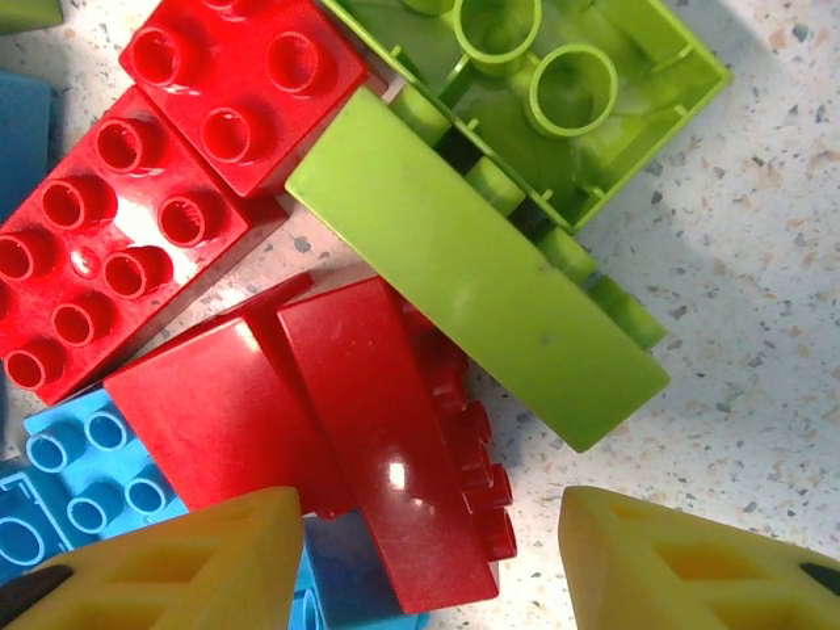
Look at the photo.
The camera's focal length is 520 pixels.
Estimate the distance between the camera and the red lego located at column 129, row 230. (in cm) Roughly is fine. 10
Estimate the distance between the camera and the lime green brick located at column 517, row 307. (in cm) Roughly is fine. 8
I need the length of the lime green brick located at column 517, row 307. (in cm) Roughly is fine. 6
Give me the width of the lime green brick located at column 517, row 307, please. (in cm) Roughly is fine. 2
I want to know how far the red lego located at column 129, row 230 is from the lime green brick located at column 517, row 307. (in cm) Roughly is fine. 7
